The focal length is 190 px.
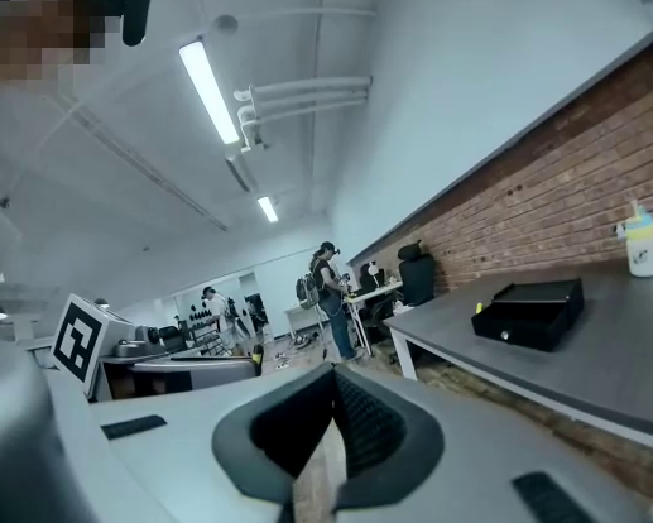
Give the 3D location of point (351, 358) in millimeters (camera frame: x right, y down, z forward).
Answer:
(315, 1219, 2220)

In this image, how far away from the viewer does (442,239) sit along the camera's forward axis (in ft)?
5.03

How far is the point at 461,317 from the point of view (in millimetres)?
600

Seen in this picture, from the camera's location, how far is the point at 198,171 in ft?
8.37

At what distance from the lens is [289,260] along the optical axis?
4.90m

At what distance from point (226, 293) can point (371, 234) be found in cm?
424.1

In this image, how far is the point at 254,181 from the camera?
2632mm

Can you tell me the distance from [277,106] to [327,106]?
525mm

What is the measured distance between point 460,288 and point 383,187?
1.44 m

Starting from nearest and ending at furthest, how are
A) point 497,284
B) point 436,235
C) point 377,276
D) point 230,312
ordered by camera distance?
1. point 497,284
2. point 436,235
3. point 377,276
4. point 230,312

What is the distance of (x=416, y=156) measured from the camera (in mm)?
1353

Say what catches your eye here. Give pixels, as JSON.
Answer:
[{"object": "box", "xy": [531, 311]}]

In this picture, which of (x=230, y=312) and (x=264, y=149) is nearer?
(x=264, y=149)

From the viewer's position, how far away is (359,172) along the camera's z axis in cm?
247.5

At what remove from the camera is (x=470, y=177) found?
3.478 ft

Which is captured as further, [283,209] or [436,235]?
[283,209]

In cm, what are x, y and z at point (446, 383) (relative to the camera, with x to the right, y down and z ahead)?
(91.7, 92.9, 114.6)

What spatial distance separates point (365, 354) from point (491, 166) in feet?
7.44
